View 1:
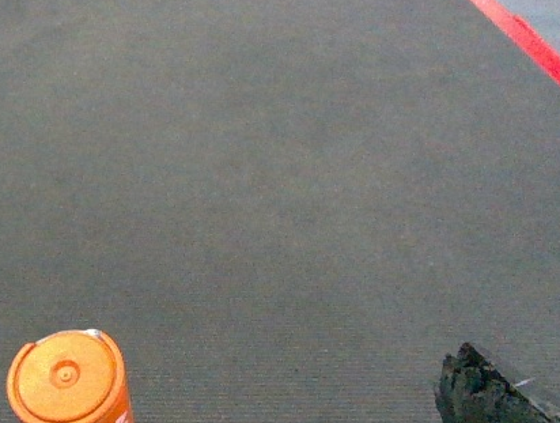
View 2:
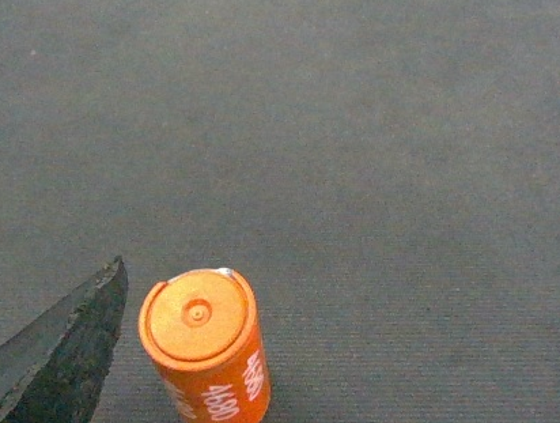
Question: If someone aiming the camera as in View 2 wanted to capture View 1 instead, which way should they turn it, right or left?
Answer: Right.

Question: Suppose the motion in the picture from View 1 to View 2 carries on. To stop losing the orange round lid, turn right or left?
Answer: Right.

